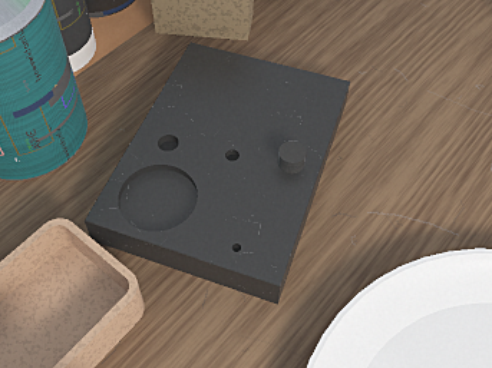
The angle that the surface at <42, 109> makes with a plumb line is 0 deg.
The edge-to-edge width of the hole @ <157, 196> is 0.043 m.
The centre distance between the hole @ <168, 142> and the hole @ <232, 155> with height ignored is 0.038 m.
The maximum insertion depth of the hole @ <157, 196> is 0.005 m.
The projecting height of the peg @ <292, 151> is 0.010 m.
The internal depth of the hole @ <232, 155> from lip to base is 0.005 m.
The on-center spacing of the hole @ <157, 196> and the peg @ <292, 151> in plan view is 0.076 m.
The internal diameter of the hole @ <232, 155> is 0.008 m.
